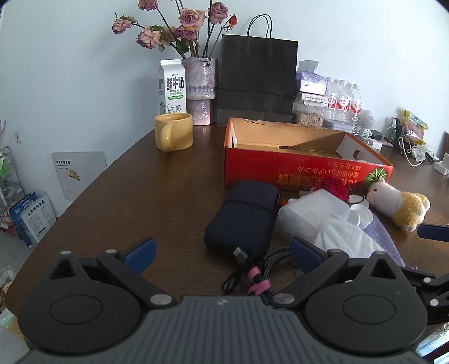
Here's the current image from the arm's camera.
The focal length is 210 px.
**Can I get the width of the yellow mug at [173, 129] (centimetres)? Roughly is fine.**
9 cm

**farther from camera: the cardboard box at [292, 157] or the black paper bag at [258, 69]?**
the black paper bag

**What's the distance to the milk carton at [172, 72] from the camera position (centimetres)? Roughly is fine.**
56 cm

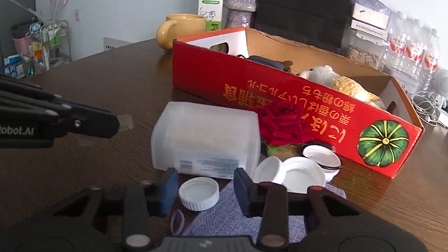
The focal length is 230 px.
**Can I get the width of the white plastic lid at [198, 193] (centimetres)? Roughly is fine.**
3 cm

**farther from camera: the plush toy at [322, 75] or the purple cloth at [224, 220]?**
the plush toy

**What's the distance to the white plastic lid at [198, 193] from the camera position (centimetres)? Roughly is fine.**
16 cm

